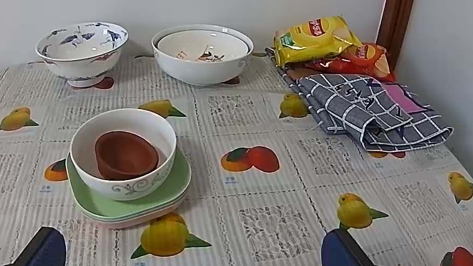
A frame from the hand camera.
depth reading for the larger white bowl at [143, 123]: 41 cm
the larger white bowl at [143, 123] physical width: 12 cm
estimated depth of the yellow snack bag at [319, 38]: 63 cm
